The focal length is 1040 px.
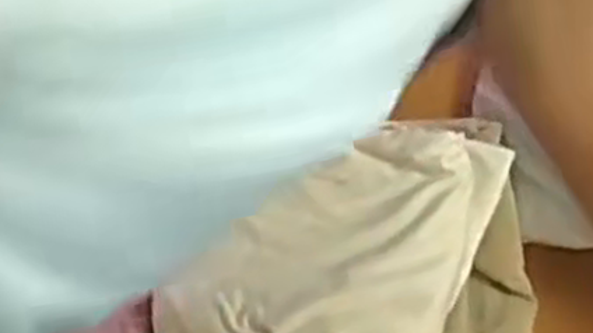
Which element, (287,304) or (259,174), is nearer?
(259,174)

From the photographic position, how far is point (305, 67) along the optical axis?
307mm

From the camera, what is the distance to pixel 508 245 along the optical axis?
2.323 ft

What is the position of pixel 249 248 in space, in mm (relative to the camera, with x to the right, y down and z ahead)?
(-31, 54, 682)

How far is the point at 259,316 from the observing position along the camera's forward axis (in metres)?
0.652

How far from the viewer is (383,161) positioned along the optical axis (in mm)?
684

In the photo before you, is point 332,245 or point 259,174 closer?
point 259,174

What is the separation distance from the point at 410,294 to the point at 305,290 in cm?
6.5

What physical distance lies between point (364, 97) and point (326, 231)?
340mm

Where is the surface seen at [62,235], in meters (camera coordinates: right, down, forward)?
(-0.057, 0.017, 0.249)

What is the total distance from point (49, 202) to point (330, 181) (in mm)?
451

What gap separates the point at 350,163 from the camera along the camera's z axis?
68.7 centimetres

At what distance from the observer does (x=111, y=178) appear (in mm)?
249

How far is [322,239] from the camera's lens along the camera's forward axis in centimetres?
66.6

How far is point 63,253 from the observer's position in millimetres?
253

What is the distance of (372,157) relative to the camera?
0.687 m

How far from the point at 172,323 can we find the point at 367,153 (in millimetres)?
168

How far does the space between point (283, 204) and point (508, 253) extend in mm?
155

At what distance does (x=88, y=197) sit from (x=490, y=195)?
0.466 meters

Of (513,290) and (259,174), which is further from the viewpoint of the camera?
(513,290)

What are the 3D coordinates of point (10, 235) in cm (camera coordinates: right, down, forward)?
(-6.7, 1.6, 24.0)
